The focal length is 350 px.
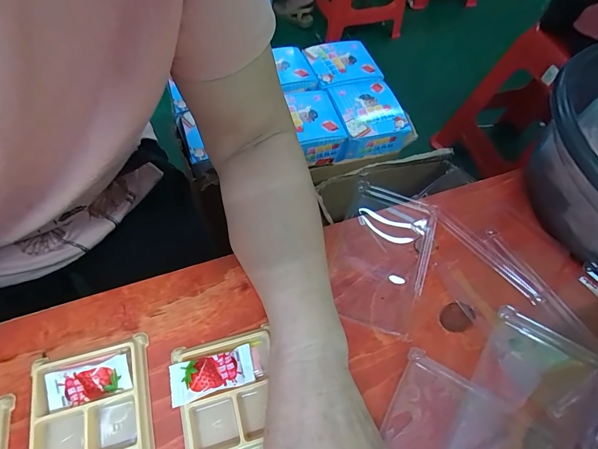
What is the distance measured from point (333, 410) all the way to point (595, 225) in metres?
0.280

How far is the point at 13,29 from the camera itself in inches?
6.76

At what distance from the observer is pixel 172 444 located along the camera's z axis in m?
0.240

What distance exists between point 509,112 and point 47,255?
144.5 cm

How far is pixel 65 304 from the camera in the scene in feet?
0.913

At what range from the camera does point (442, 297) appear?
31.0 cm

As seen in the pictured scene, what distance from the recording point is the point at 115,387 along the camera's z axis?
24.6 centimetres

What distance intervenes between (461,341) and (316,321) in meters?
0.142

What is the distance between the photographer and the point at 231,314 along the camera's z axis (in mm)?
288

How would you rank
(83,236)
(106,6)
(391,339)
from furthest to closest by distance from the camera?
1. (83,236)
2. (391,339)
3. (106,6)

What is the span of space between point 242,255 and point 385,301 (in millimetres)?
128

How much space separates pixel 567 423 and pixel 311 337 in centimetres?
20.1

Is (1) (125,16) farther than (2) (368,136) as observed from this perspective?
No

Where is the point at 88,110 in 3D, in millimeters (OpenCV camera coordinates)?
(-146, -79, 239)

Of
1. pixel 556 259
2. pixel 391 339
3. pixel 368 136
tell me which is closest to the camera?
pixel 391 339

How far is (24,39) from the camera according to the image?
17.8 cm

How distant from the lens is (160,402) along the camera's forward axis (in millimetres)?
251

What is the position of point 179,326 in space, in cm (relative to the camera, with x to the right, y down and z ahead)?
(-9.6, 8.2, 27.9)

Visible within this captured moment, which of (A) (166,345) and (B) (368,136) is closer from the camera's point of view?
(A) (166,345)

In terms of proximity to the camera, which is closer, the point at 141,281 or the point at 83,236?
the point at 141,281

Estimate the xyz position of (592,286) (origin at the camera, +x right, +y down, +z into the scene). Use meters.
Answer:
(0.262, 0.056, 0.324)

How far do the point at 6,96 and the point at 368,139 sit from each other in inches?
26.46

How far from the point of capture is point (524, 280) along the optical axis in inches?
12.16
